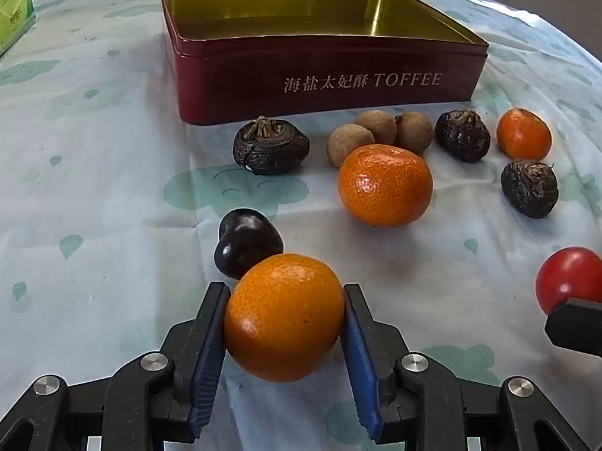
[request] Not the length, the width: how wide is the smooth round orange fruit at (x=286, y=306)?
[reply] About 1.3 inches.
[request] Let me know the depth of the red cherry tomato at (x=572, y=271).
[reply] About 3.8 inches.
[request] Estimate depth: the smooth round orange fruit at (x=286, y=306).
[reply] About 3.8 inches.
